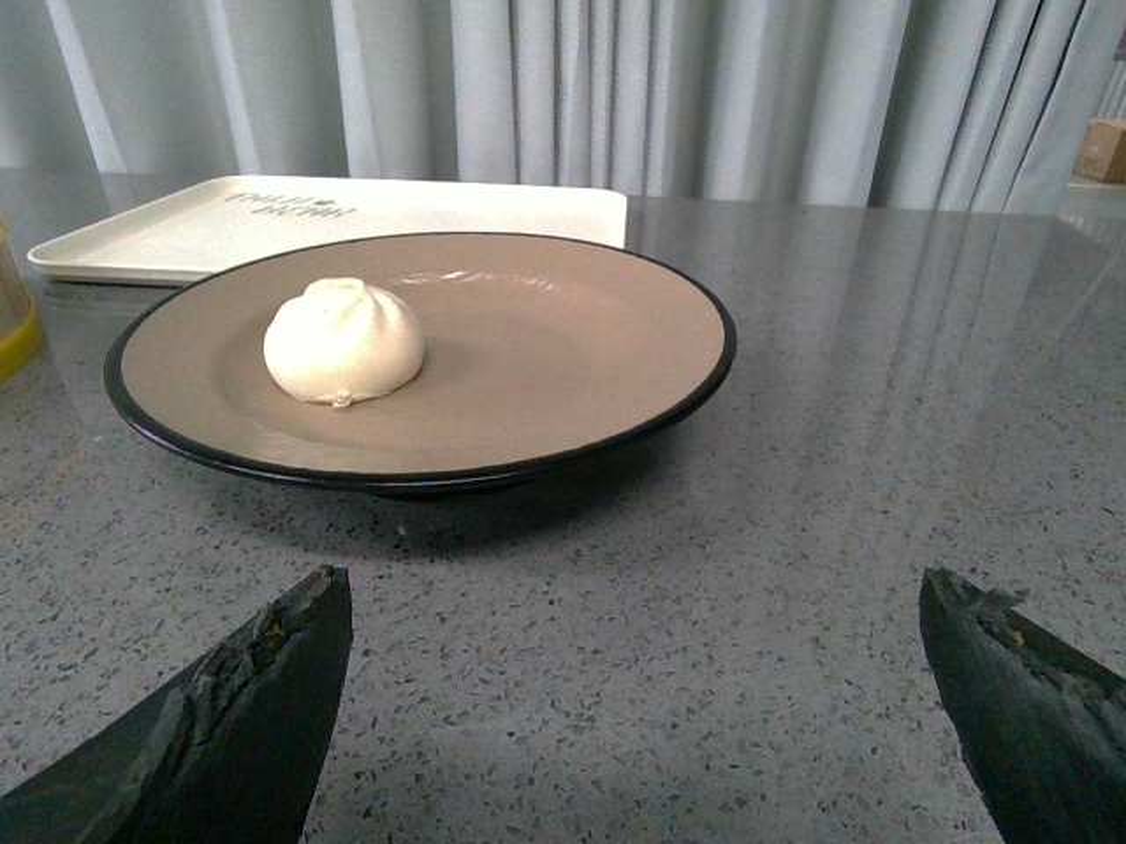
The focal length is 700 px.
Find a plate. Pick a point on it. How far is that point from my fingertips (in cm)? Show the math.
Where the fingertips would meet: at (618, 588), depth ≈ 10.0 cm
Plate: at (572, 347), depth ≈ 30.4 cm
Ahead = object depth − fingertip depth = 30.4 − 10.0 = 20.4 cm
Right of the fingertips ≈ -0.4 cm
Down from the fingertips ≈ -5.9 cm
Distance = √(ahead² + right² + down²) = √(20.4² + (-0.4)² + (-5.9)²) = 21.2 cm
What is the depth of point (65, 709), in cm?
17.0
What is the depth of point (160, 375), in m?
0.22
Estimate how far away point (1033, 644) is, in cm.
8.0
